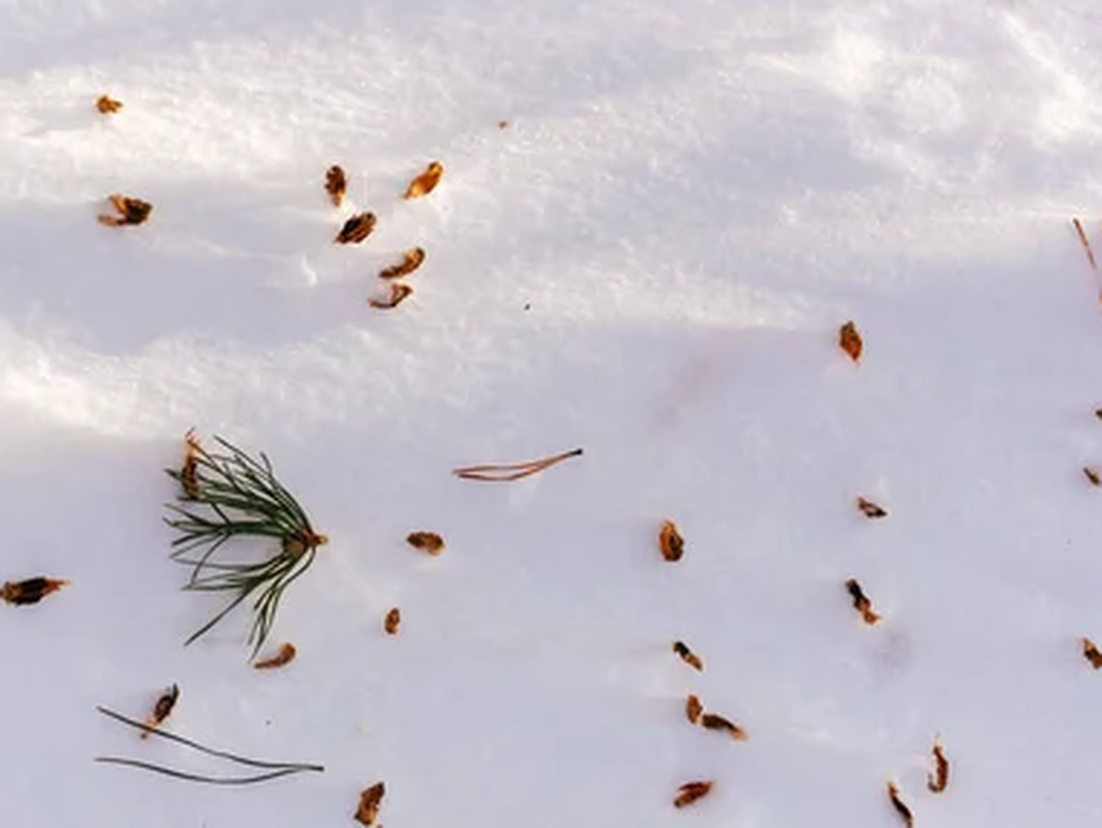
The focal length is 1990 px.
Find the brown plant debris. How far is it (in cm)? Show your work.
Location: (513, 467)
Endpoints: (458, 476), (582, 450)
Span in the image = √((582 − 458)² + (476 − 450)²) = 127 px
Physical span ≈ 3.1 cm
Distance = focal length × physical span ÷ span in the image = 1990 × 3.1 ÷ 127 = 48.6 cm
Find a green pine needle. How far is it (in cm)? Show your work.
Location: (241, 519)
Endpoints: (192, 438), (270, 632)
Span in the image = √((270 − 192)² + (632 − 438)²) = 209 px
Physical span ≈ 5.0 cm
Distance = focal length × physical span ÷ span in the image = 1990 × 5.0 ÷ 209 = 47.6 cm
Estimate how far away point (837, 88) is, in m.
0.488
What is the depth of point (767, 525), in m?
0.480
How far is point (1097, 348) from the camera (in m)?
0.485
